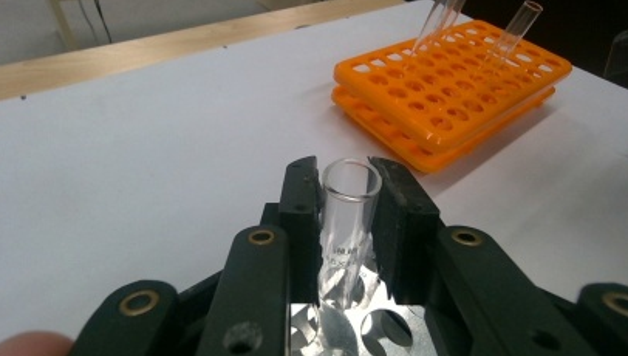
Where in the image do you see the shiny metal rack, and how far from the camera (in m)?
(384,328), 0.102 m

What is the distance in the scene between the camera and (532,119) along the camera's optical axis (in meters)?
0.363

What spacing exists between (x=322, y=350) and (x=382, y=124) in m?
0.219

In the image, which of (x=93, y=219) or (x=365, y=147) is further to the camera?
(x=365, y=147)

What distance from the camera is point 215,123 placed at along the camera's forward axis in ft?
0.979

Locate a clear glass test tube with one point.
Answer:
[350, 220]

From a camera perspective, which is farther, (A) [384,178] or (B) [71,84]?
(B) [71,84]

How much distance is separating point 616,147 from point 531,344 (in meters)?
0.413

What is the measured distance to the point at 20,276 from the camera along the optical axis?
0.187 metres

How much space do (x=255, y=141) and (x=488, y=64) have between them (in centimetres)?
24.1

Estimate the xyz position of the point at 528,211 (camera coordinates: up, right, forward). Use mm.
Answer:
(-27, 173, 272)

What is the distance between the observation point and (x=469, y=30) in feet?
1.284

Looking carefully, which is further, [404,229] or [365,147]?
[365,147]

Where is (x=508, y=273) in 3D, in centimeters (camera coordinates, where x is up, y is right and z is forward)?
(-1.7, 3.5, 6.1)

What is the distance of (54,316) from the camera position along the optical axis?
176mm

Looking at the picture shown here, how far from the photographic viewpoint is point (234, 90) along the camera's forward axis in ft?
1.101

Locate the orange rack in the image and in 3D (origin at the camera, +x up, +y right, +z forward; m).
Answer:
(446, 89), at (0.077, 0.115, 0.294)

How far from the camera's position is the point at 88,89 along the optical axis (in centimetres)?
30.9

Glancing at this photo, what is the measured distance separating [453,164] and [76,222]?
29.5cm

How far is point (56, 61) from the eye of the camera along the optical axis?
1.208 ft
